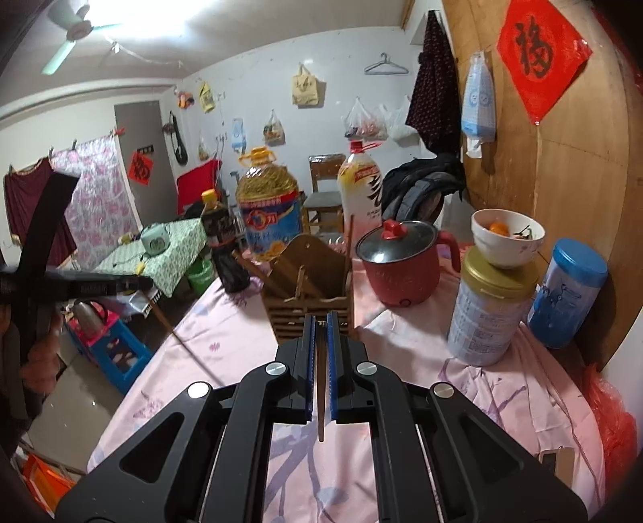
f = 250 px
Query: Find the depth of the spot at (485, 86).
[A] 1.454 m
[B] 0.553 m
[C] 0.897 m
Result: [B]
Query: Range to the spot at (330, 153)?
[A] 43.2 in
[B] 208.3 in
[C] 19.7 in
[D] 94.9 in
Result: [D]
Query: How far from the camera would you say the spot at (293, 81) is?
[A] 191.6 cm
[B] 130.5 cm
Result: [A]
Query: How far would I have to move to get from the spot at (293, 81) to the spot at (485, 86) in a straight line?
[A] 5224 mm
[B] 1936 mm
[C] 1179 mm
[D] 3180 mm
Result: [B]
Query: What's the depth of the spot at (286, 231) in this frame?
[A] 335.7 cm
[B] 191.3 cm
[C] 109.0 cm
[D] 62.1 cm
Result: [D]
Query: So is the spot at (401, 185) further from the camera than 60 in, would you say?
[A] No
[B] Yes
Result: [A]
